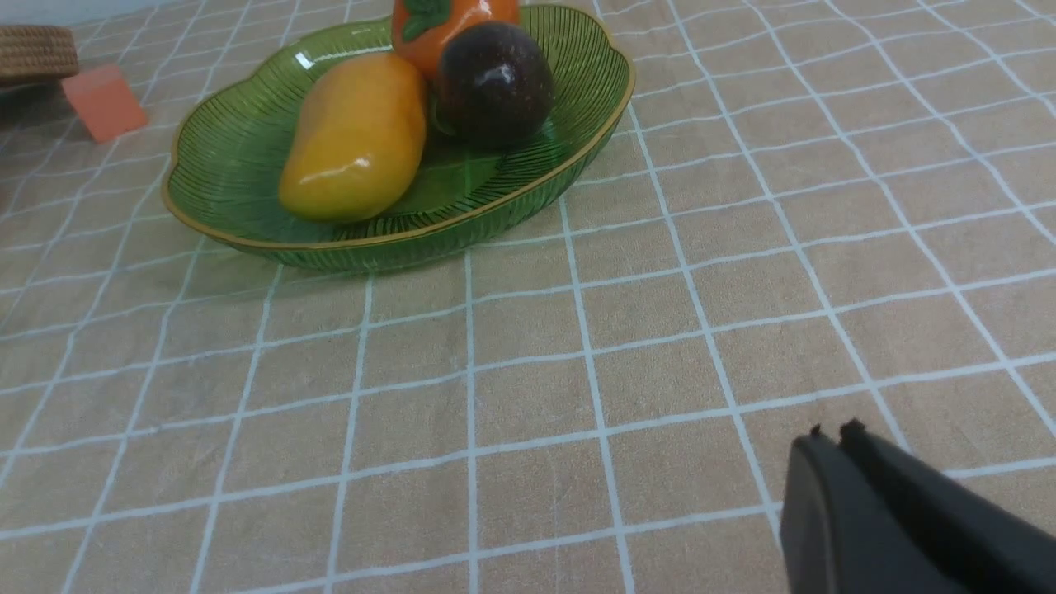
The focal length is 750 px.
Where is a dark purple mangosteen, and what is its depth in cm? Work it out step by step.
Location: (494, 82)
Endpoints: (434, 93), (552, 80)
Apparent span = sqrt((552 - 434)^2 + (93 - 80)^2) = 119 px
Actual span: about 6.3 cm
Depth = focal length * actual span / apparent span = 750 * 6.3 / 119 = 39.7 cm
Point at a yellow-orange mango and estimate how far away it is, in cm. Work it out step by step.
Location: (355, 136)
Endpoints: (297, 120), (422, 157)
Apparent span = sqrt((422 - 297)^2 + (157 - 120)^2) = 130 px
Actual span: about 6.5 cm
Depth = focal length * actual span / apparent span = 750 * 6.5 / 130 = 37.5 cm
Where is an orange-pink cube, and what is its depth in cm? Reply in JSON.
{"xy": [103, 102], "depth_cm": 50.4}
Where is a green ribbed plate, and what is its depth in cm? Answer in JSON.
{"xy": [240, 148], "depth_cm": 44.3}
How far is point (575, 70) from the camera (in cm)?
43.9
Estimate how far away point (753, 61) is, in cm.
44.7
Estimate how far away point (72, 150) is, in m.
0.510
